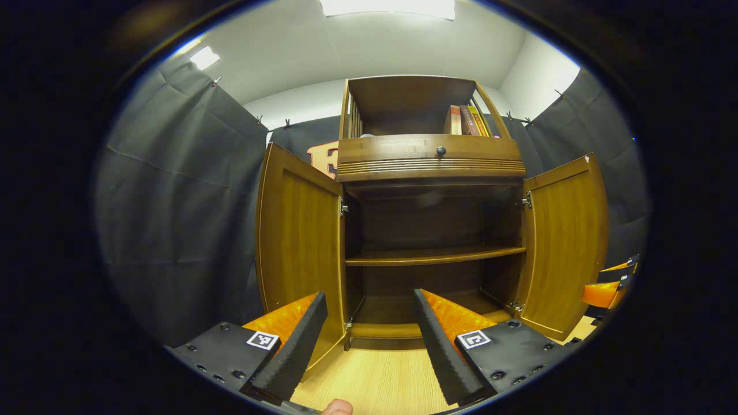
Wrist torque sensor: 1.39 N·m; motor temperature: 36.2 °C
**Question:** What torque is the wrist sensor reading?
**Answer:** The wrist torque sensor reads 1.39 N·m.

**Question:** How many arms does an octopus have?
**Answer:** An octopus has eight arms.

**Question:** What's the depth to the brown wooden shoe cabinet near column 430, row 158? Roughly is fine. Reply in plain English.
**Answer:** 464 millimetres from the camera.

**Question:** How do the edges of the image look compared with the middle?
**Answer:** The edges are black, with the scene showing only inside a rounded fisheye view.

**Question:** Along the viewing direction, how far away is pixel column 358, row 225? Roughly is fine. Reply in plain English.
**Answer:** About 709 millimetres.

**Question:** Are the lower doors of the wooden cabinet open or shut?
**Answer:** Both lower doors are open.

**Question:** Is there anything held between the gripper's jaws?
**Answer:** No, the jaws are apart and nothing is held between them.

